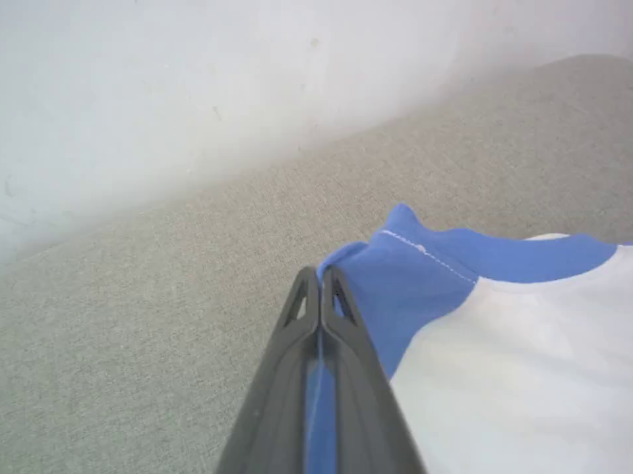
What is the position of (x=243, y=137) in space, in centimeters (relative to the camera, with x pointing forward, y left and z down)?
(41.0, 9.1, -12.4)

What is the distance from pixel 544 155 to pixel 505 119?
0.069m

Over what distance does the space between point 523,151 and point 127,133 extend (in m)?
0.414

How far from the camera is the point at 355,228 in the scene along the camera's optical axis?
27.7cm

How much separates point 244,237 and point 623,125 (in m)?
0.431

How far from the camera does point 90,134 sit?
338 mm

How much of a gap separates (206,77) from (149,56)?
0.054 m

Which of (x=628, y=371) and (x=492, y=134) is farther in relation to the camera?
(x=492, y=134)

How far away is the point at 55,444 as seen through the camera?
20.0 centimetres

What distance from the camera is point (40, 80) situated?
28.2 centimetres

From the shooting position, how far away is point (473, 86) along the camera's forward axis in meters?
0.493

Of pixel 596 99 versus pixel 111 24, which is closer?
pixel 111 24

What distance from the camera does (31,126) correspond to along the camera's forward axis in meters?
0.309

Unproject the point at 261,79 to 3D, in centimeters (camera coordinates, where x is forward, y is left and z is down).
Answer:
(36.0, 6.1, -17.3)

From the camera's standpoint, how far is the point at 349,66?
38.6 cm

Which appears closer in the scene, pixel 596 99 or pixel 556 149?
pixel 556 149

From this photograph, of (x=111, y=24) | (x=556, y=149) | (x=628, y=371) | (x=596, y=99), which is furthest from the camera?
(x=596, y=99)

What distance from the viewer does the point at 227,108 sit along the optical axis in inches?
14.62

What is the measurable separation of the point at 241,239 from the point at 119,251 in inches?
4.31

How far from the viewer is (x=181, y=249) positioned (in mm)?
285

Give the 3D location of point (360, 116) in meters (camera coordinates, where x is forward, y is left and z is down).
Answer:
(0.456, -0.061, -0.169)

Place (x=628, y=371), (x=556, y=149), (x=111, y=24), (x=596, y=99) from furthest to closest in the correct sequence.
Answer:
(x=596, y=99)
(x=556, y=149)
(x=111, y=24)
(x=628, y=371)

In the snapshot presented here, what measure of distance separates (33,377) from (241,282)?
153 mm
